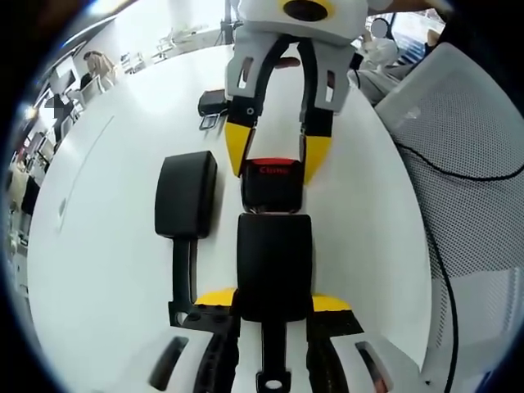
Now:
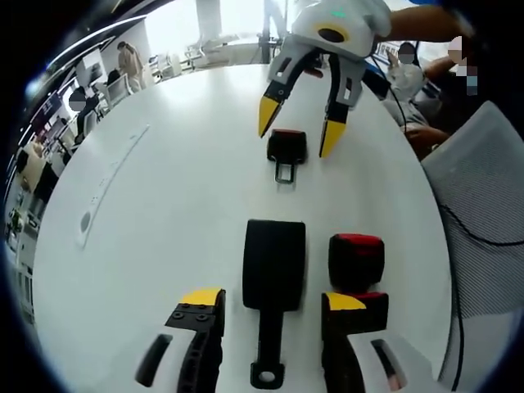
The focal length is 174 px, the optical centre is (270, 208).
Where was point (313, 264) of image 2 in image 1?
[230, 194]
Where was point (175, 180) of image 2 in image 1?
[126, 148]
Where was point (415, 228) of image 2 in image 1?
[364, 161]
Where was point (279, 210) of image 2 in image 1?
hidden
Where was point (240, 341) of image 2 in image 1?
[162, 279]
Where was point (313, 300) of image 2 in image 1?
[229, 232]
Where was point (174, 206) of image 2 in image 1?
[123, 168]
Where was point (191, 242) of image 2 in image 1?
[131, 192]
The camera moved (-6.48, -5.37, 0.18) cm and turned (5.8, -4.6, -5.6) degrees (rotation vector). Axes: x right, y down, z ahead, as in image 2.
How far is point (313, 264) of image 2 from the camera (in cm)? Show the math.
In image 1: (230, 194)
Lens distortion: small
Corrected for the turn = (230, 194) rotated by (-5.8, 4.6, 5.6) degrees = (245, 209)
Disparity in x = 245 - 313 = -68 px
Pixels from centre = 245 - 270 = -25 px
Depth = (focal length * move right - pixels from centre * move ahead) / disparity = (174 * (-6.48) - (-25) * 0.18) / (-68) = (-1127.52 - (-4.5)) / (-68) = -1123.02 / (-68) = 16.5 cm
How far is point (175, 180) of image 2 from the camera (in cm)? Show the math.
In image 1: (126, 148)
Lens distortion: too large to triangulate
Estimated depth: about 20.8 cm
